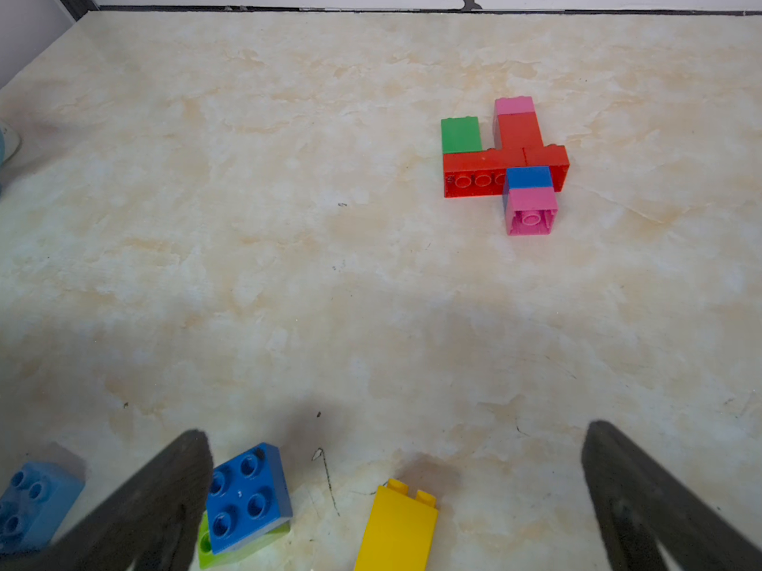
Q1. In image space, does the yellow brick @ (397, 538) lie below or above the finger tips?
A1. below

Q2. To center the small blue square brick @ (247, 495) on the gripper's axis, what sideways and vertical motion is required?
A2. 7.0 centimeters left, 9.6 centimeters down

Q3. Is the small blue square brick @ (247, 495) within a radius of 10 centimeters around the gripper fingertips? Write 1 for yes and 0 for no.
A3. 0

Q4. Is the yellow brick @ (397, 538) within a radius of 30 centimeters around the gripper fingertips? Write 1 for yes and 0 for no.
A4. 1

